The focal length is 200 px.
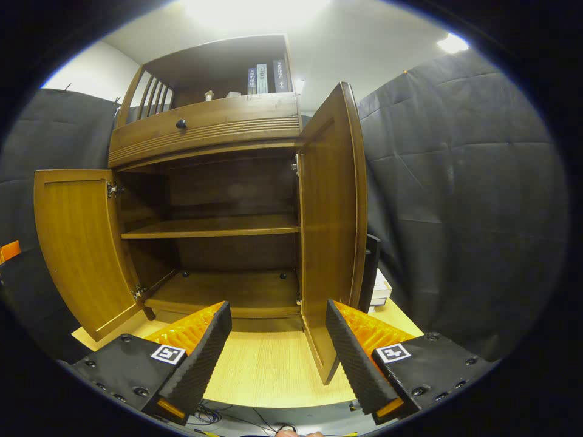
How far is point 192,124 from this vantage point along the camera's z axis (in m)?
0.382

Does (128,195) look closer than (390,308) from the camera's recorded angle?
Yes

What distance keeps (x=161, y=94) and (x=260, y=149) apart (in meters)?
0.746

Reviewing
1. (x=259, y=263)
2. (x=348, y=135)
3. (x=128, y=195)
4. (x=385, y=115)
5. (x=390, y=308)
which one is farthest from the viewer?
(x=385, y=115)

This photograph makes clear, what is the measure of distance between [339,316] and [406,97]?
1.219m

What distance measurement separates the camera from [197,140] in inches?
15.32

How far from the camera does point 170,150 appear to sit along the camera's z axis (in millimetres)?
387

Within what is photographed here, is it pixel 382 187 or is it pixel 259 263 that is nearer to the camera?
pixel 259 263

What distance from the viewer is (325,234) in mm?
263

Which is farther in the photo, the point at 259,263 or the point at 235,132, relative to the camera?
the point at 259,263

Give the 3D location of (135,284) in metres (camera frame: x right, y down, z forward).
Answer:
(-0.485, 0.233, 0.430)

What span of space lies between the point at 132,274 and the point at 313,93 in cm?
189.3

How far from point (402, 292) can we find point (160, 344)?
1.212 m

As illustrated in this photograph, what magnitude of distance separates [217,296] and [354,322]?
0.571 metres

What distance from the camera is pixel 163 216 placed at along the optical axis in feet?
2.083

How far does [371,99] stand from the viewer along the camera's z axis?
3.459 feet

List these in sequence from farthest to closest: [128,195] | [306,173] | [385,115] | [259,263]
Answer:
1. [385,115]
2. [259,263]
3. [128,195]
4. [306,173]

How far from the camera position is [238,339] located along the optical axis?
462 millimetres

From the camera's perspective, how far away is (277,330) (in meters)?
0.515

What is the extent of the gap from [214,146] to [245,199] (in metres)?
0.337

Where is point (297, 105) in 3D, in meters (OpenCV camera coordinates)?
(0.018, -0.305, 0.392)

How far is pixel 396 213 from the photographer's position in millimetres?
1020

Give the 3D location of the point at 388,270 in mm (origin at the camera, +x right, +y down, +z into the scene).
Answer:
(629, 370, 1093)
